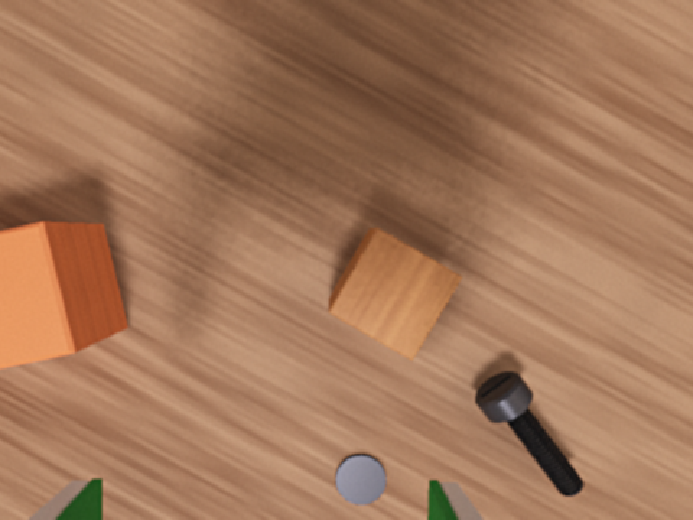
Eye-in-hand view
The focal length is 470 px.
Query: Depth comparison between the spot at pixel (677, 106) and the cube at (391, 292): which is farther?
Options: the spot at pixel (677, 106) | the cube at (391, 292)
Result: the spot at pixel (677, 106)
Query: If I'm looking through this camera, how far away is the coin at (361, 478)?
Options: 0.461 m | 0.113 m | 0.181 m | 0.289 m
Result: 0.181 m
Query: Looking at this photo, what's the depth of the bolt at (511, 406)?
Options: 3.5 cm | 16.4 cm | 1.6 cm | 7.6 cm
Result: 16.4 cm
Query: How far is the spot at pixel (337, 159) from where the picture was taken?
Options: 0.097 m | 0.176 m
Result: 0.176 m
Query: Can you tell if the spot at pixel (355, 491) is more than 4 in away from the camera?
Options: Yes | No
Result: Yes
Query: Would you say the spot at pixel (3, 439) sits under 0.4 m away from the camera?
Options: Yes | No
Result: Yes
